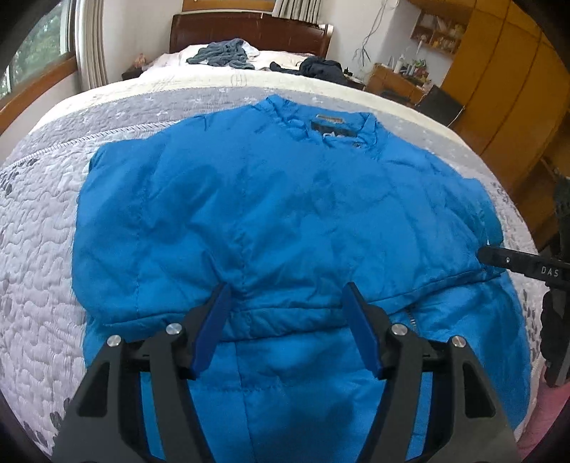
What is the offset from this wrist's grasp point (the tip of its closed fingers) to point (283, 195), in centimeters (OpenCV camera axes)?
(-0.2, -6.1, 1.6)

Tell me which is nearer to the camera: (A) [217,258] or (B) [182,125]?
(A) [217,258]

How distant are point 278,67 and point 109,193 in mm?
1052

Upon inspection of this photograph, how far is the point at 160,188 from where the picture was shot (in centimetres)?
12.1

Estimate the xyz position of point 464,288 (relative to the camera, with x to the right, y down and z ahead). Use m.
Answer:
(0.172, 0.052, 0.156)

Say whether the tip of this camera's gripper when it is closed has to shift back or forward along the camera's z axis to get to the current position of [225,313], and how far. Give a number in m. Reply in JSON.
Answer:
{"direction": "back", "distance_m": 0.030}

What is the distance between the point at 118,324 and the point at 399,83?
289.9 cm

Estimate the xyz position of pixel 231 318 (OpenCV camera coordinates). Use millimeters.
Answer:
(-30, 45, 110)

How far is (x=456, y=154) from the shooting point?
1.455 ft

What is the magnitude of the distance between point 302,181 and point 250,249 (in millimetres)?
67

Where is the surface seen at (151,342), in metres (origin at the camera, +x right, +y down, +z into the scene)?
(-0.049, 0.039, 0.061)

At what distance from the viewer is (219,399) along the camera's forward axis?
0.285 feet

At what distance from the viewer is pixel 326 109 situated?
1.051 ft

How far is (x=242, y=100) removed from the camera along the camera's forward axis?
0.317m

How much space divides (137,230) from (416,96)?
2.595 meters

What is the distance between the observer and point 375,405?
0.095 m

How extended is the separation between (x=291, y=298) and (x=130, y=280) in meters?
0.090

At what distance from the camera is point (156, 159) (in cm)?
13.4

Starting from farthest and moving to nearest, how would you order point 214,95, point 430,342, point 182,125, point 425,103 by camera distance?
point 425,103 > point 214,95 > point 182,125 > point 430,342

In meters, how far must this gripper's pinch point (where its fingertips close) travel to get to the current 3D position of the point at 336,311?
0.033

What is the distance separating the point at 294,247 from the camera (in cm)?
13.0

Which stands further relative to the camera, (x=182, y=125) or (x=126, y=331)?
(x=182, y=125)

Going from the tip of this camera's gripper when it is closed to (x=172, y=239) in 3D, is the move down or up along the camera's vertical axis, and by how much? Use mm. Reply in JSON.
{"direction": "up", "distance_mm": 32}

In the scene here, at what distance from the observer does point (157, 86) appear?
13.14 inches

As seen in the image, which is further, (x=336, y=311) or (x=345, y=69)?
(x=345, y=69)

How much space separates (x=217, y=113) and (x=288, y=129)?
94 mm

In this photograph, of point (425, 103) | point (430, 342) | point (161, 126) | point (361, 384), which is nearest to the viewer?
point (430, 342)
